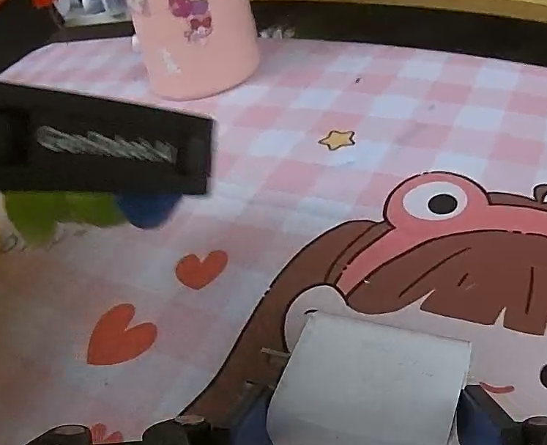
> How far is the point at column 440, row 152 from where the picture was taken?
10.8 inches
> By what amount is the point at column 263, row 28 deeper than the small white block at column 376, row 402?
13.9 inches
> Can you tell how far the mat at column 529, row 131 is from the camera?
10.8 inches
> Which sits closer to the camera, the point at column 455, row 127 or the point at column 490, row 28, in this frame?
the point at column 455, row 127
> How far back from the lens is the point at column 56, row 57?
21.7 inches
